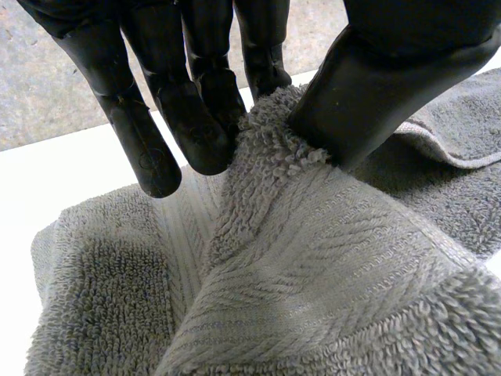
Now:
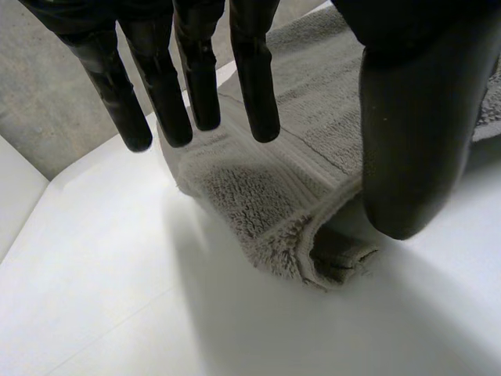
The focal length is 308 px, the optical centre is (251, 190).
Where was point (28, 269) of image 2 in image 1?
out of view
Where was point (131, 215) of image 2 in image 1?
out of view
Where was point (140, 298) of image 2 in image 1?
out of view
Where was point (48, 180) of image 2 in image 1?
out of view
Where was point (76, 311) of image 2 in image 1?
out of view
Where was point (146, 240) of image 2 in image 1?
out of view
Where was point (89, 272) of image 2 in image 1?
out of view
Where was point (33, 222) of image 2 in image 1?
out of view
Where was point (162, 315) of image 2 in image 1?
out of view
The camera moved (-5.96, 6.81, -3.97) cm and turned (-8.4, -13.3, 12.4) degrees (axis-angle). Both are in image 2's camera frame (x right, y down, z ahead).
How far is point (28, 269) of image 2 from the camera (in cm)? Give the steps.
In image 1: out of view, so can't triangulate
Depth: about 31.9 cm
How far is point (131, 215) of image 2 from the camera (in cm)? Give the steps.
In image 1: out of view, so can't triangulate
Depth: about 29.1 cm
